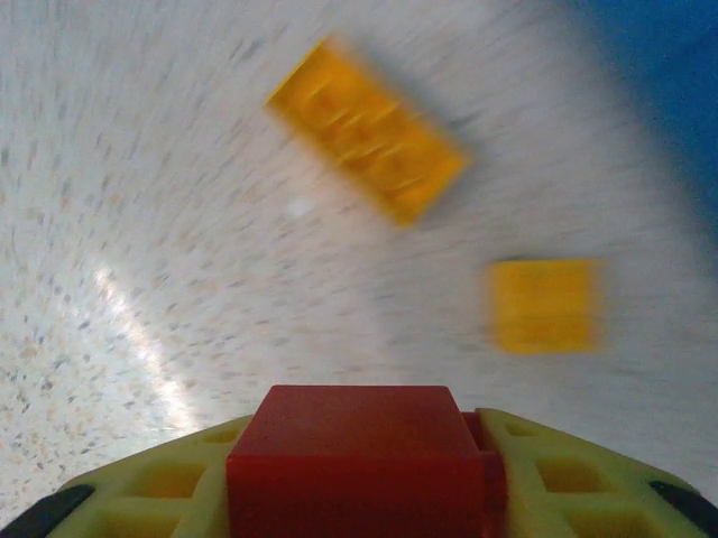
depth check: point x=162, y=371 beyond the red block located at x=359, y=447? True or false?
True

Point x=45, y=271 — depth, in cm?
~16.9 cm

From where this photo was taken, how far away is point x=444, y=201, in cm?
~16.6 cm

